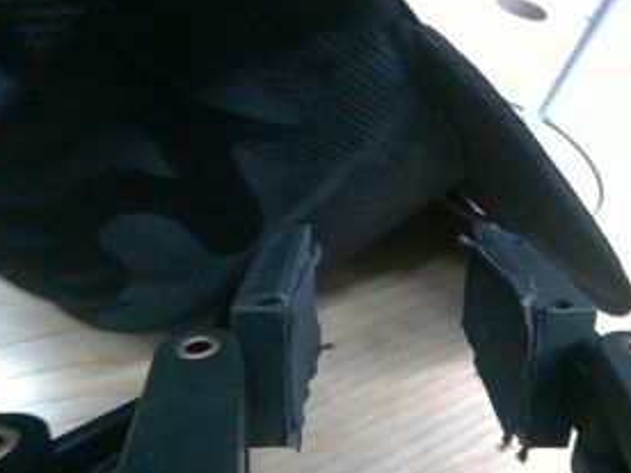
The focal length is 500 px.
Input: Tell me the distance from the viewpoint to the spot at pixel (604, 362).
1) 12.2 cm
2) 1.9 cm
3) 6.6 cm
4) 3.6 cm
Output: 3
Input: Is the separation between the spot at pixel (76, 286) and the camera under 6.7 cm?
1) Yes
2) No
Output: 2
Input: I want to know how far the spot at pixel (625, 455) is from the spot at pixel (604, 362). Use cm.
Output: 1.3 cm
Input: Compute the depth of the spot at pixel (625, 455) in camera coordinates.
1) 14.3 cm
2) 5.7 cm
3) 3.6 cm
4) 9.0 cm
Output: 2
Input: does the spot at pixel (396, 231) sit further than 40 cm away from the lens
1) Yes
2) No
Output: 2
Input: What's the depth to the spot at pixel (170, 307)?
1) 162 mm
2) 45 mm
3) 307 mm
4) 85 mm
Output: 1
